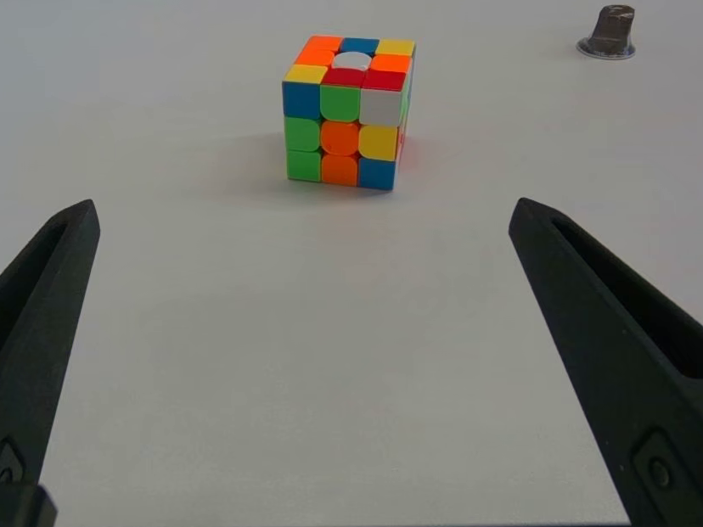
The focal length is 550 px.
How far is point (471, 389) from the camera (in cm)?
19.3
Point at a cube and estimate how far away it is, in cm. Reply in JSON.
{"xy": [347, 84], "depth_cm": 24.7}
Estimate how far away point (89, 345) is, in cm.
22.0
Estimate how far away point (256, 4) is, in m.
0.504
